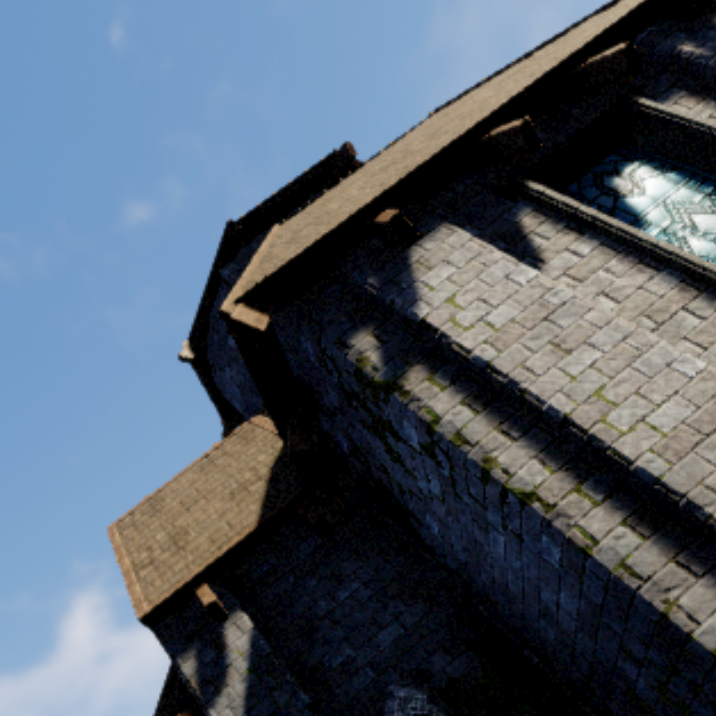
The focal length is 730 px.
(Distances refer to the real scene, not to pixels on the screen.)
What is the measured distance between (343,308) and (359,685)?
3943 mm

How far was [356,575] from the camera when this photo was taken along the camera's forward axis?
27.1ft

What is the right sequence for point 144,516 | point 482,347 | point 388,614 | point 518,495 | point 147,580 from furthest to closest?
point 144,516 → point 147,580 → point 388,614 → point 482,347 → point 518,495

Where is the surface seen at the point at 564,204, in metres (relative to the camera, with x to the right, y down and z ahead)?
(1.75, -1.28, 6.99)

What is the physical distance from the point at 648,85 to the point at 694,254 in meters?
2.22

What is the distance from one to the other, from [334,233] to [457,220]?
127cm

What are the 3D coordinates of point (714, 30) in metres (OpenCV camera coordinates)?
(3.29, -2.99, 7.98)

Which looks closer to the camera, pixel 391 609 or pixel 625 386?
pixel 625 386

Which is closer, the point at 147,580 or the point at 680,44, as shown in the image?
the point at 680,44

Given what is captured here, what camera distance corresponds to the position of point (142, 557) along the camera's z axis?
941cm

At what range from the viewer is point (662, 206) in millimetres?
7129

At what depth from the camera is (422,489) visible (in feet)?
22.6

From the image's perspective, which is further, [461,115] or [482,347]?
[461,115]

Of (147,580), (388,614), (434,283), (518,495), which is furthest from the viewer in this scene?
(147,580)

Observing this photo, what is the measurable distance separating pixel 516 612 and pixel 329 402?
9.08ft

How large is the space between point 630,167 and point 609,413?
319 centimetres

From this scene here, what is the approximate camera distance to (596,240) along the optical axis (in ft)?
22.2

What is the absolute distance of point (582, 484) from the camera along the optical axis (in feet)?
17.0

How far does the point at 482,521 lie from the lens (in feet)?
20.0

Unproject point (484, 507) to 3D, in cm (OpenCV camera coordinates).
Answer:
(98, 122, 585)

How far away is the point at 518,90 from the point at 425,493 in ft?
13.4

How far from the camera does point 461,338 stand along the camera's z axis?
604 cm

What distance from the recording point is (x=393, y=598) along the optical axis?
7994mm
